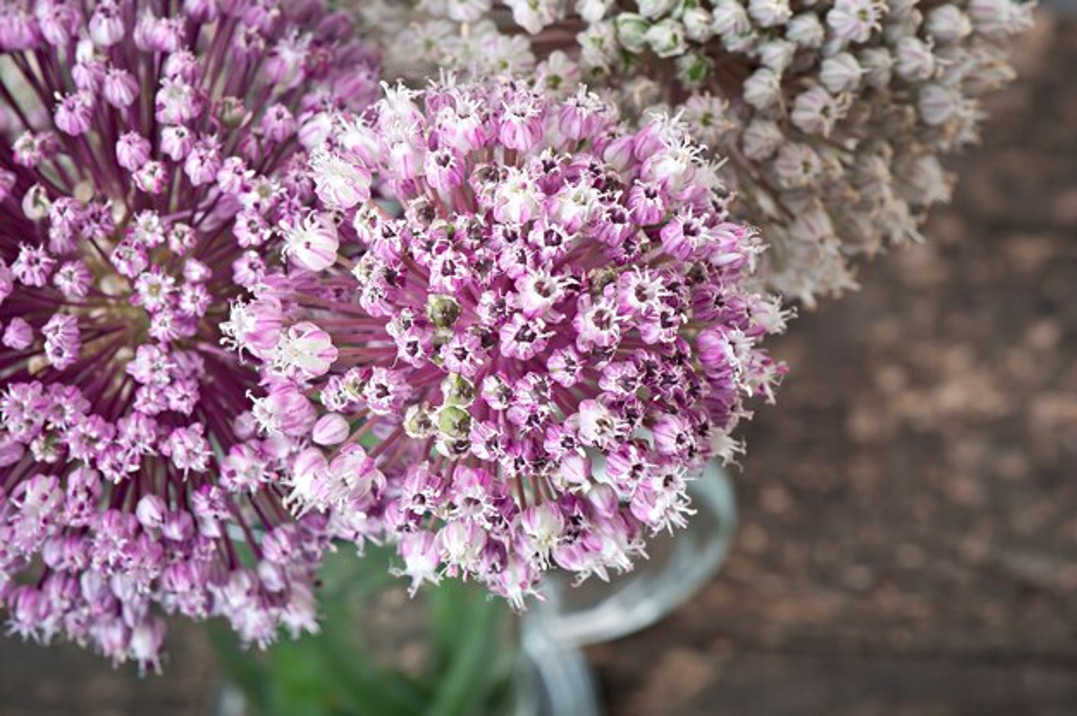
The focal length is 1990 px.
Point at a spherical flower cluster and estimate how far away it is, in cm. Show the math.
Position in the image: (510, 333)
Opposite edges: (257, 410), (752, 260)
Apparent size = sqrt((752 - 257)^2 + (410 - 260)^2) = 517 px
True size ≈ 8.0 cm
Distance from the camera = focal length * true size / apparent size = 1990 * 8.0 / 517 = 30.8 cm
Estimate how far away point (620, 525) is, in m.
0.314
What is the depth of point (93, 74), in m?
0.322
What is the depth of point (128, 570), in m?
0.319
